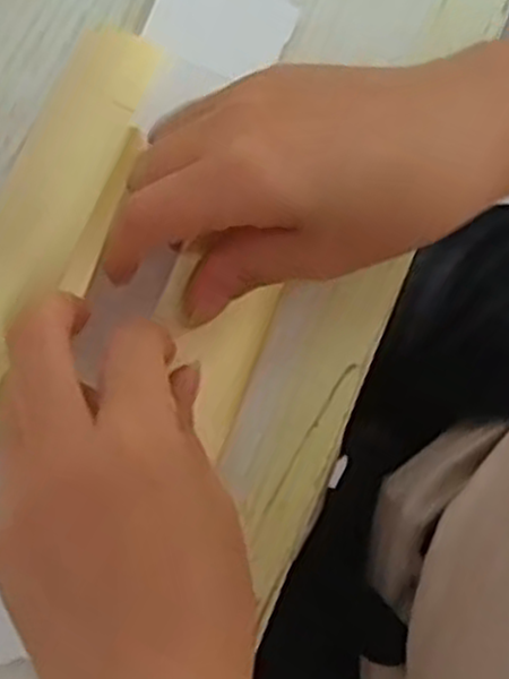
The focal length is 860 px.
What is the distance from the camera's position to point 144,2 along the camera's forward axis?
315 millimetres

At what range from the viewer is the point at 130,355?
23.3 centimetres

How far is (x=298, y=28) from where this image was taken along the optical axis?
0.314 meters

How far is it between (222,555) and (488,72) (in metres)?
0.156

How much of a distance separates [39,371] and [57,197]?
7.3 cm

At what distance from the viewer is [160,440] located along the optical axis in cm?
22.0

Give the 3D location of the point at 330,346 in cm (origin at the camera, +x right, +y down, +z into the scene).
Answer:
(2.6, 0.2, 30.0)

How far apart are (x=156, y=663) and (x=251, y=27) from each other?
0.218 m

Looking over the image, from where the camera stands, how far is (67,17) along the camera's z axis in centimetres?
31.6

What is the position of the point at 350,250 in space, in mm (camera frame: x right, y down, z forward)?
(28, -26, 251)

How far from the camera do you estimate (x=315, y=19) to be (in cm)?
31.5

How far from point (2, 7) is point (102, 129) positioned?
0.278 ft

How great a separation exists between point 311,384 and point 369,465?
15.5 centimetres

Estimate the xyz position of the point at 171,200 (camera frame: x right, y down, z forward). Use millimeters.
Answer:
(-24, -40, 243)

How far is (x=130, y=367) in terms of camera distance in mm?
229

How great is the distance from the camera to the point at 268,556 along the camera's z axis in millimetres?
285

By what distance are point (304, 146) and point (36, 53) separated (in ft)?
0.451

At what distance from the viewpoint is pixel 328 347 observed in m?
0.300
